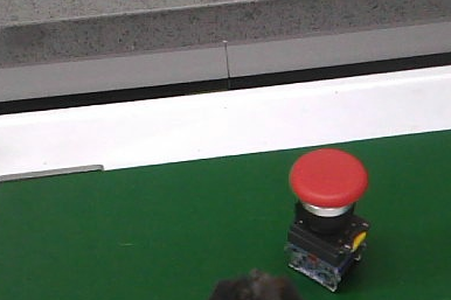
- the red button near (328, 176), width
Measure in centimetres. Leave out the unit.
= 3.8
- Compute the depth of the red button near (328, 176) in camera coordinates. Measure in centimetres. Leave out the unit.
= 28.5
